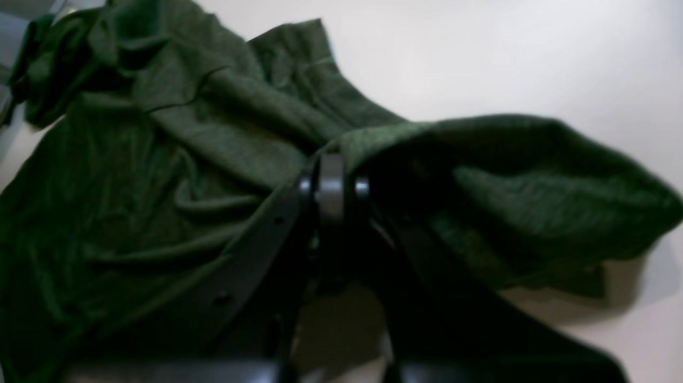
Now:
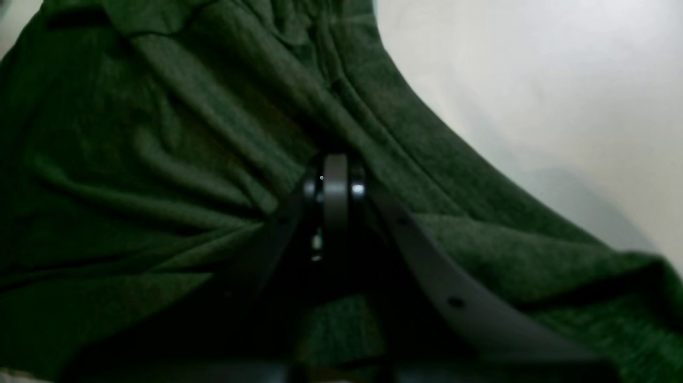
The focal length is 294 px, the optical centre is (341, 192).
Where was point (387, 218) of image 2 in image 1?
on the gripper
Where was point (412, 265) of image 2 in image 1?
on the gripper
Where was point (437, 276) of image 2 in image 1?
on the gripper
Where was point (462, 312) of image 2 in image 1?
on the gripper
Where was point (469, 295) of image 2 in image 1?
on the gripper
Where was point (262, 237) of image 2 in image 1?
on the gripper
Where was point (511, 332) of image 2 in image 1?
on the gripper
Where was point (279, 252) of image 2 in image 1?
on the gripper
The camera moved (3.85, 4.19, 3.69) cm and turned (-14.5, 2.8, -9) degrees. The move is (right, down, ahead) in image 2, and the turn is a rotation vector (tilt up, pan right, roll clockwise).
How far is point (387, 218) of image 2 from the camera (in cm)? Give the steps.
Match in image 1: it moves with the camera, so can't triangulate
Depth by eye: about 8.4 cm
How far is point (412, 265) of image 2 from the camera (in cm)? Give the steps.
Match in image 1: it moves with the camera, so can't triangulate
Depth by eye: about 6.6 cm
